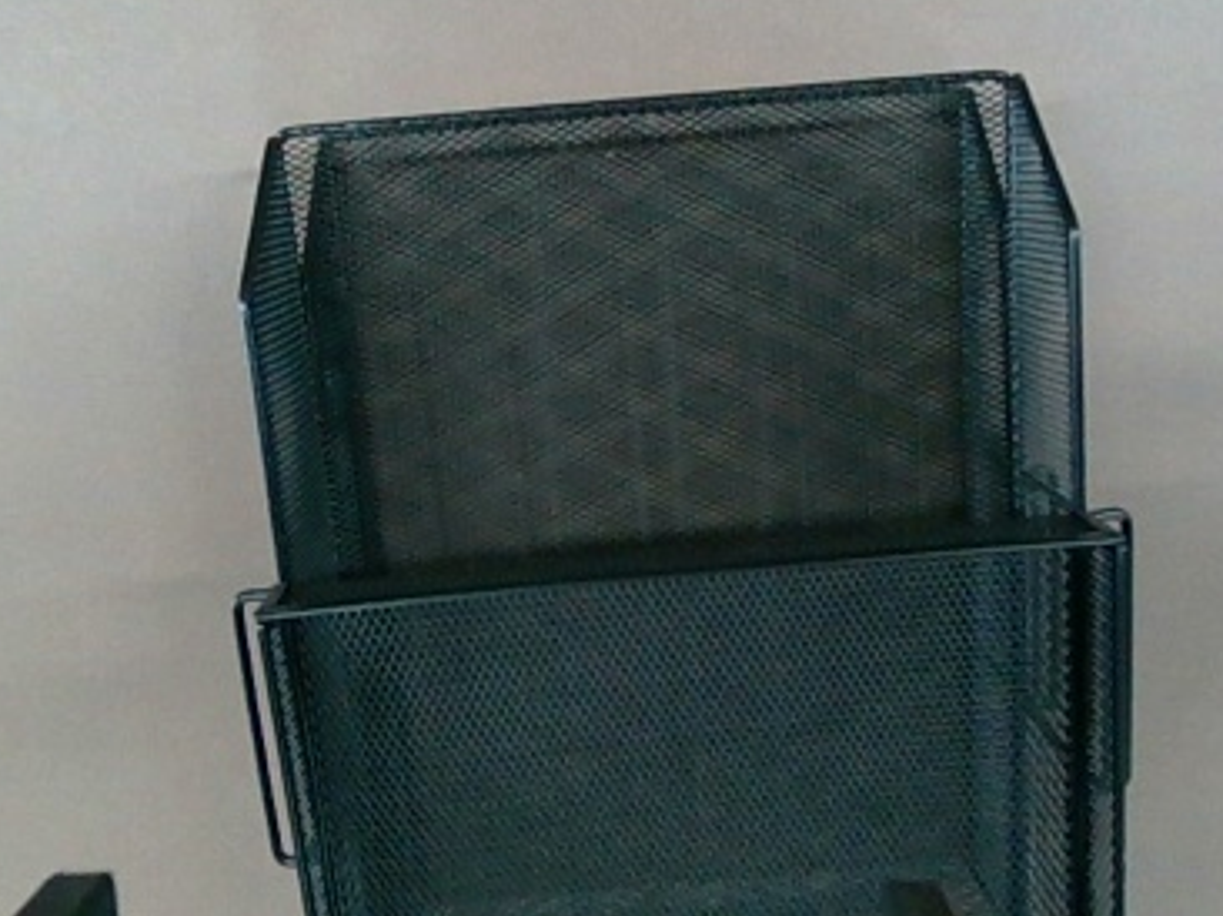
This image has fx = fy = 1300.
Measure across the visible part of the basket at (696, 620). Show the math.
Actual size: about 25.1 cm
Edges: (250, 673), (1122, 603)
Size in pixels = sqrt((1122 - 250)^2 + (673 - 603)^2) = 875 px
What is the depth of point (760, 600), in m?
0.514
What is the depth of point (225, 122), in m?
0.483
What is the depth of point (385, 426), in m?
0.507
